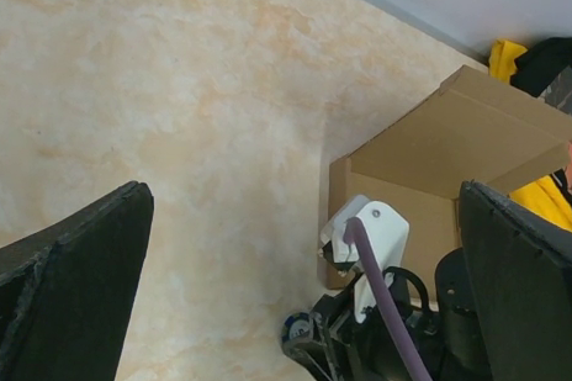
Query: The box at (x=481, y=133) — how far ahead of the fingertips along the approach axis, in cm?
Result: Roughly 25.7cm ahead of the tips.
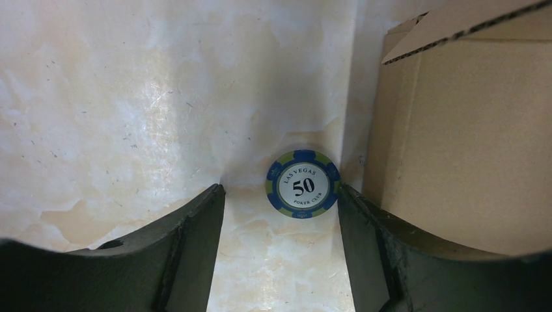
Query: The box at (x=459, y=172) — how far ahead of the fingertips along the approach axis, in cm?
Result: Roughly 0.7cm ahead of the tips.
